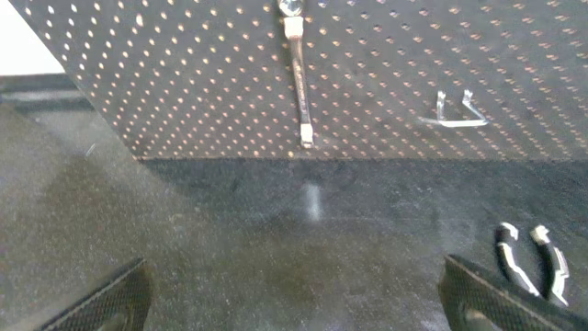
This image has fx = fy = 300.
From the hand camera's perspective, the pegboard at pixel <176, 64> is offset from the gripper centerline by 1.1 inches up.
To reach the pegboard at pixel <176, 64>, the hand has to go left.
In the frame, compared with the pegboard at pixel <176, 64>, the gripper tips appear lower.
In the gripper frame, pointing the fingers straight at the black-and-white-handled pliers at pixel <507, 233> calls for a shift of 9.6 inches to the right and 5.9 inches down.
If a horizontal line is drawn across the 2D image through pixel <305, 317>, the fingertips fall above it.
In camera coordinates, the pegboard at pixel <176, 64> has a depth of 13.1 inches.
